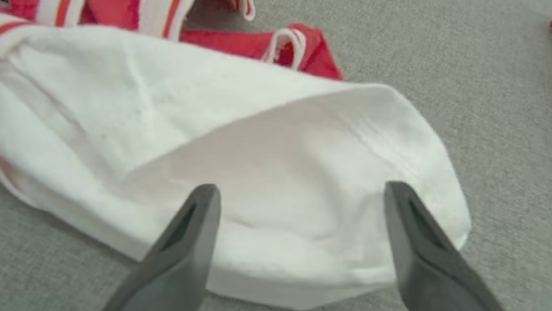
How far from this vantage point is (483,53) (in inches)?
9.23

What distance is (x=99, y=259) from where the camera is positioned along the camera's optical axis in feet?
0.408

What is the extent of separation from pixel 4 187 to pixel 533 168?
21.4cm

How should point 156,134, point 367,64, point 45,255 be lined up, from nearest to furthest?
1. point 156,134
2. point 45,255
3. point 367,64

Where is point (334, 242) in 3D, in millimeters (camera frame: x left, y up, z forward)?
(-16, -24, 114)

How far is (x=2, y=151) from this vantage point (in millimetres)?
108

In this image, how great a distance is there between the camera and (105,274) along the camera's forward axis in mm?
122

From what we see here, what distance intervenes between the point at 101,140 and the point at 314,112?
0.053 metres

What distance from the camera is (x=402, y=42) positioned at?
0.716ft

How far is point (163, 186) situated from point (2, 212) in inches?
2.20

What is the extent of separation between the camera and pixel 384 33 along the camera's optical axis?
21.9 centimetres

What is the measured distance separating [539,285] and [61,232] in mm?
172

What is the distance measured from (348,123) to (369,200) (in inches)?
0.84

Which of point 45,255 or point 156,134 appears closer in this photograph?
point 156,134

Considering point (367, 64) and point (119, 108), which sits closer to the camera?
point (119, 108)

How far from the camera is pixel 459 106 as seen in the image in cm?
20.0

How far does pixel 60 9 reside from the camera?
132 millimetres

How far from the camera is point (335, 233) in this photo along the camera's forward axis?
0.369 ft

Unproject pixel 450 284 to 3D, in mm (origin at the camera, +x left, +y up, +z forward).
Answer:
(-32, -24, 74)

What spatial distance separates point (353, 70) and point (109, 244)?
0.130 m

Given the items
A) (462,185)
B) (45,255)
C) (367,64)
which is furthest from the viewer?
(367,64)

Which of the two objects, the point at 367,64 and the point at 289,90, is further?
the point at 367,64

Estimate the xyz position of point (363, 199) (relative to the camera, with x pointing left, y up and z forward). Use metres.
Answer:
(-0.023, -0.012, 0.110)
